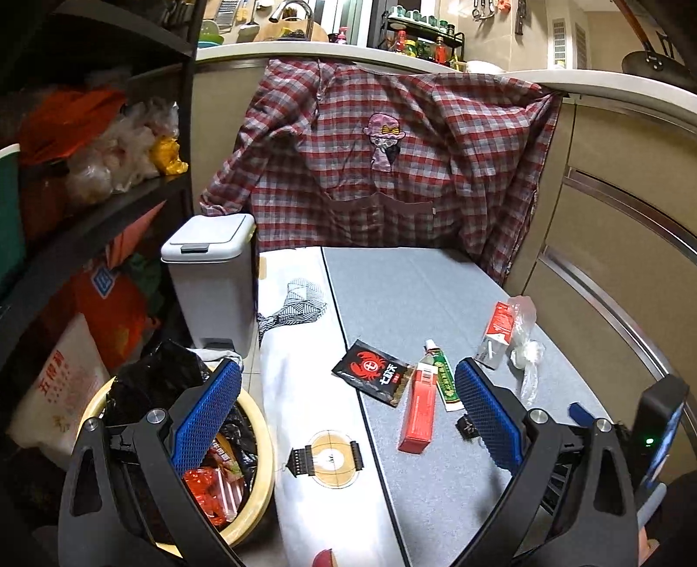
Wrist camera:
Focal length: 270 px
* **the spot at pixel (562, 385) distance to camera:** 30.7 centimeters
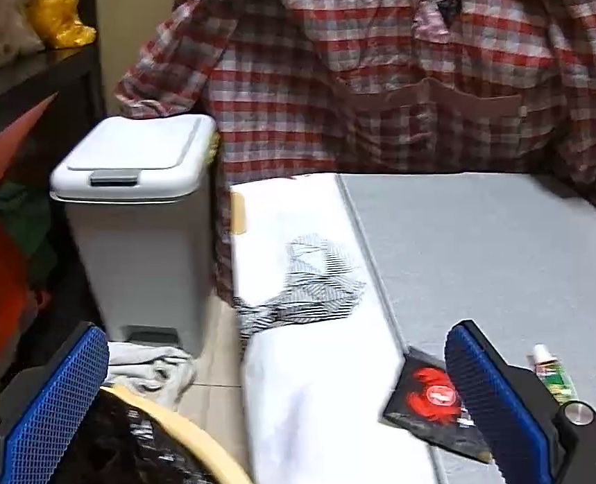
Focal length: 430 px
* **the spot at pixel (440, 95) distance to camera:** 58.9 centimeters
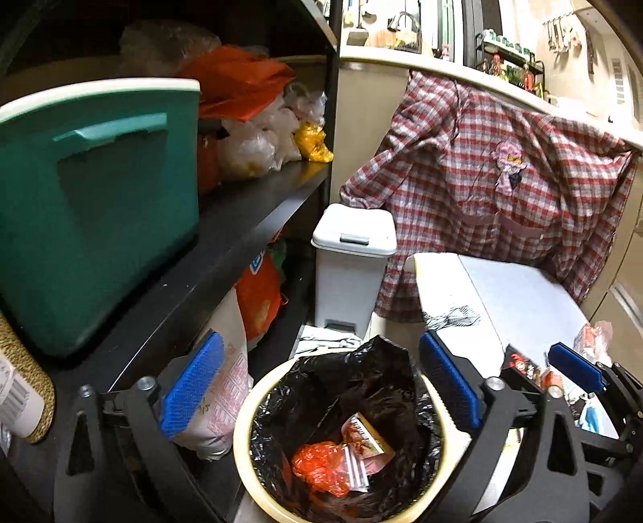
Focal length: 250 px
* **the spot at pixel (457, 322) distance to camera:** 37.1 centimeters
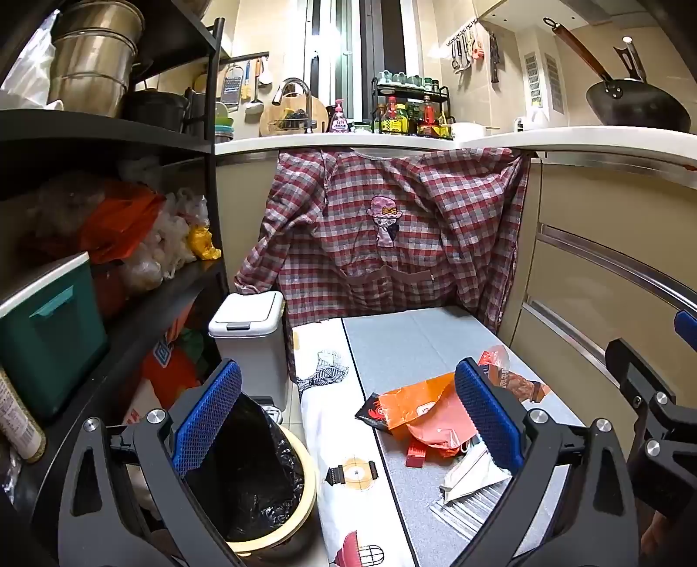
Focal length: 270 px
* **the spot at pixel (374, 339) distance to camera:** 64.6 centimeters
